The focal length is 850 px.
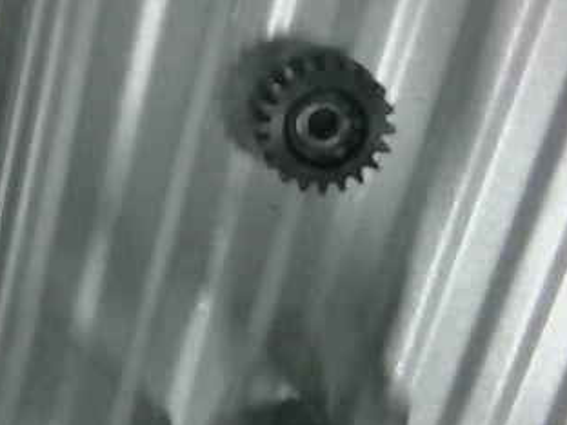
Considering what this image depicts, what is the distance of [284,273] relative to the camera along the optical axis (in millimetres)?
149

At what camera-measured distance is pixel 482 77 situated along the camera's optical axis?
14.1 cm

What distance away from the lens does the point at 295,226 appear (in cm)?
14.6

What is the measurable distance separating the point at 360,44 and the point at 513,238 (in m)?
0.044

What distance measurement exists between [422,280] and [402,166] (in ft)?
0.071

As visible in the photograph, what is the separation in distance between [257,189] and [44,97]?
1.50 inches

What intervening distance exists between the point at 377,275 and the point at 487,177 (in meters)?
0.026

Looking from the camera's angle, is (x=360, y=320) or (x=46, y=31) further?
(x=360, y=320)

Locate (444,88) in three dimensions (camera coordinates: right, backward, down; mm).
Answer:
(27, -141, -21)

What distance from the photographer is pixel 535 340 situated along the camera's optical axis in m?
0.158

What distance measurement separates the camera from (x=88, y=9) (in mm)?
132

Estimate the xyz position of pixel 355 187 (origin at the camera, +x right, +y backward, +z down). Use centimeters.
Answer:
(1.2, -14.5, -0.4)

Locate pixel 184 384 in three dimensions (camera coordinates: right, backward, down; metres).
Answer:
(-0.018, -0.153, 0.031)

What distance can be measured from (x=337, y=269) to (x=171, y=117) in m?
0.040

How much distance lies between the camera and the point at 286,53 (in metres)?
0.137

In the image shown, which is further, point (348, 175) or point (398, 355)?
point (398, 355)

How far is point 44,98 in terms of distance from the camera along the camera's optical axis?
13.5cm

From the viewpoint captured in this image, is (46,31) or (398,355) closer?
(46,31)

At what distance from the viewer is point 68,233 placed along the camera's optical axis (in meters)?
0.143

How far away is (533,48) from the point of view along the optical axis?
0.141 metres
